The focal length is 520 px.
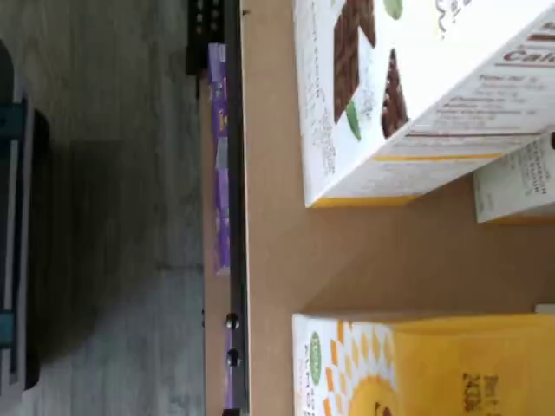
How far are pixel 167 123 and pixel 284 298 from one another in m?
0.812

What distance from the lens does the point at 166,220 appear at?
0.970m

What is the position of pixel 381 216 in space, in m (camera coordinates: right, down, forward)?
(0.050, -0.001, 0.270)

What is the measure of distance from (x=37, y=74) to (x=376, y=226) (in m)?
0.912

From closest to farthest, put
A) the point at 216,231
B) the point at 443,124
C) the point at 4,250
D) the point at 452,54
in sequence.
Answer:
the point at 452,54 < the point at 443,124 < the point at 4,250 < the point at 216,231

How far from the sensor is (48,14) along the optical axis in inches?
39.45

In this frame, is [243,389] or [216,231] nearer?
[243,389]

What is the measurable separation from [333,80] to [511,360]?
120 millimetres

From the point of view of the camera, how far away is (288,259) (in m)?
0.259

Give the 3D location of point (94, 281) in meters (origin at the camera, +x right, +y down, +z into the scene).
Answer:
(-0.338, 0.113, 0.929)

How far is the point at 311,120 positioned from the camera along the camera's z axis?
23.9 cm

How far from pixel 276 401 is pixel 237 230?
9.4cm

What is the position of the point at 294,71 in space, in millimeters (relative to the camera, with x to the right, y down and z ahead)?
(5, -77, 277)

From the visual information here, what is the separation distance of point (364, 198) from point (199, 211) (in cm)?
76.6

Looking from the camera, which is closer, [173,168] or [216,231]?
[216,231]

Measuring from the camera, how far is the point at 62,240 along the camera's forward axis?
932 millimetres

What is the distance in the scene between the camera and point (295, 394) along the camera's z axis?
0.788 feet

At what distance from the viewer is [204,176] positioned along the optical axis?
3.073 feet

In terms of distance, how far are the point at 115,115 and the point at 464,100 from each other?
0.950 m

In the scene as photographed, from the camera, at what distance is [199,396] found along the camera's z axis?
36.46 inches

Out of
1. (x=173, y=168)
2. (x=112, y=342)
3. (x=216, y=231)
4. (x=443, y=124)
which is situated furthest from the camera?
(x=173, y=168)

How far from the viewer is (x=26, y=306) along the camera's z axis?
2.220ft

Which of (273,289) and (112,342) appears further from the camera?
(112,342)
